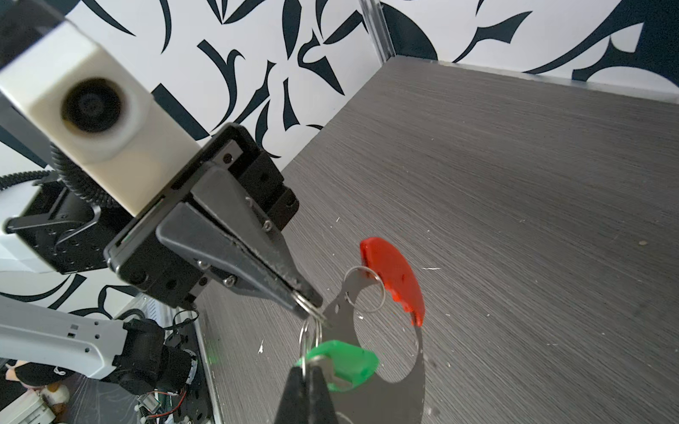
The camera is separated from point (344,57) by 74.2 cm.
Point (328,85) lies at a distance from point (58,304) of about 82.2 cm.
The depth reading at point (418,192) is 48.8 cm.
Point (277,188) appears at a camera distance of 18.6 cm.
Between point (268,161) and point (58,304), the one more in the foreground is point (268,161).
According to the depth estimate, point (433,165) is 50.4 cm from the camera.
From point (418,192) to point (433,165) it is 5.5 cm.
